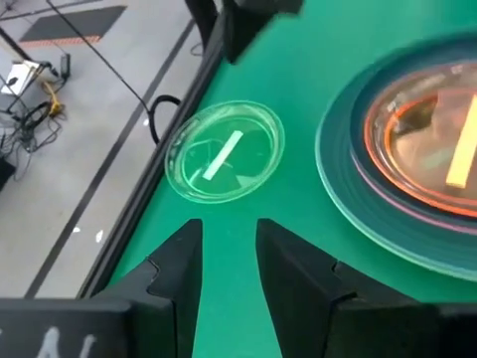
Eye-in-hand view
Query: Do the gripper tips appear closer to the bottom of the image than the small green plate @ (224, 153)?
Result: yes
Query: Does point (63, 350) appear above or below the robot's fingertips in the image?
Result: below
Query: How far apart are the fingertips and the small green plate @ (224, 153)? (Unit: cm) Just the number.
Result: 30.8
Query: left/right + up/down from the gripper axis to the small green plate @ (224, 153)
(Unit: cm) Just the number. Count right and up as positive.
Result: 1.8, -5.1
